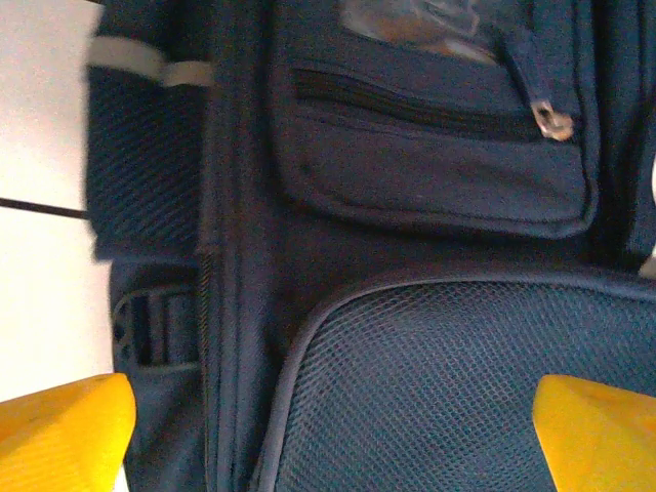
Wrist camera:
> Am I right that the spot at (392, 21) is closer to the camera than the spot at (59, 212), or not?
Yes
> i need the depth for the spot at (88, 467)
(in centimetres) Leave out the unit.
7.8
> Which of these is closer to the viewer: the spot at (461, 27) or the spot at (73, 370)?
spot at (461, 27)
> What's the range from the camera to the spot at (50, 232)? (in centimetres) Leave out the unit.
18.3
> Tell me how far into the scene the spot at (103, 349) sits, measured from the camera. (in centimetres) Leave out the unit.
19.0
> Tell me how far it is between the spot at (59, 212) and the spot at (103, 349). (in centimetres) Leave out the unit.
6.6
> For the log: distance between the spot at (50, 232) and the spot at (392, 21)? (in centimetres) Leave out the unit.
17.4
